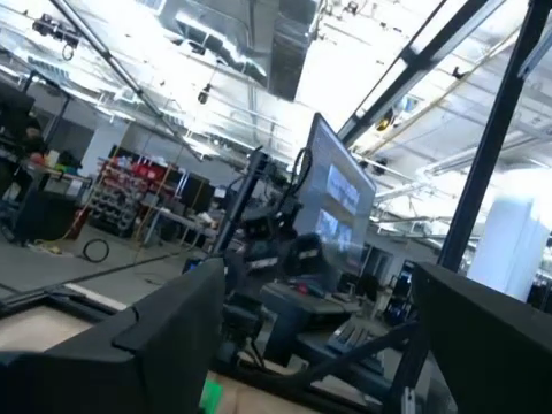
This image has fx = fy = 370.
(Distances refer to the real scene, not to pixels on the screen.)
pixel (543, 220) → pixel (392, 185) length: 1.6 m
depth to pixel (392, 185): 4.5 m
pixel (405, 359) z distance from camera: 0.7 m
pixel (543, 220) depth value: 3.3 m
